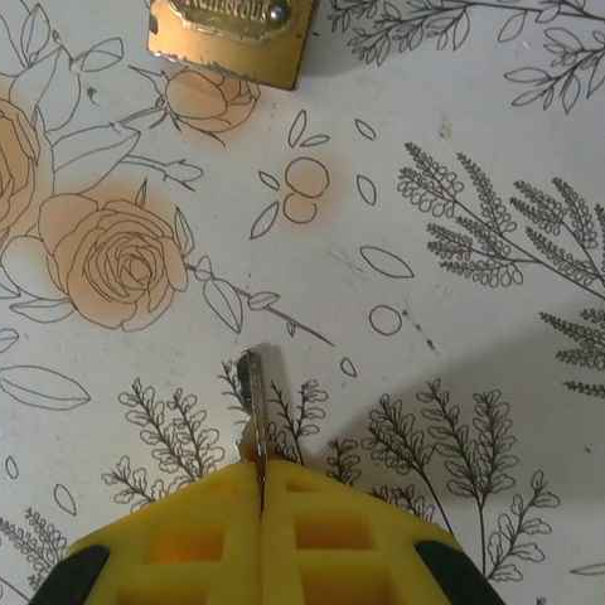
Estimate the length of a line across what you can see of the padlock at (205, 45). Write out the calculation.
Physical span ≈ 2.9 cm
Edges: (148, 45), (304, 45)
Span in the image = 304 - 148 = 156 px
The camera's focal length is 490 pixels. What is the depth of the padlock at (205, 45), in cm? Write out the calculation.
Distance = focal length · physical span / span in the image = 490 · 2.9 / 156 = 9.1 cm
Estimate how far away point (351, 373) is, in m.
0.10
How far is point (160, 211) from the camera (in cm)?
10.1
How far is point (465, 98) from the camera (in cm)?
9.7
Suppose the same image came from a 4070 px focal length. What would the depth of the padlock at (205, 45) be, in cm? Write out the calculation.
Distance = focal length · physical span / span in the image = 4070 · 2.9 / 156 = 75.7 cm
